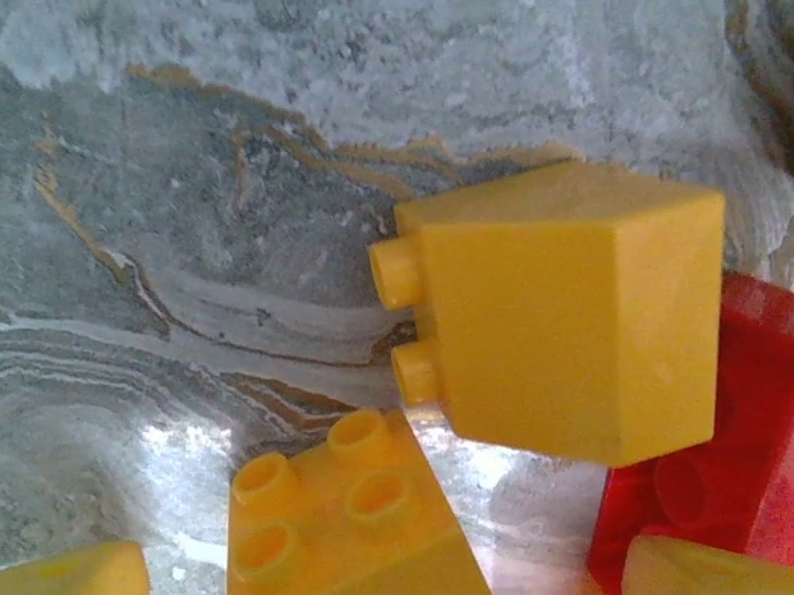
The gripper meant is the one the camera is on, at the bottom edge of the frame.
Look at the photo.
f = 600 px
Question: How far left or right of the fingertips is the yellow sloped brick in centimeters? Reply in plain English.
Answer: I need to move sideways to line up with the yellow sloped brick, and the move is 0.4 cm to the left.

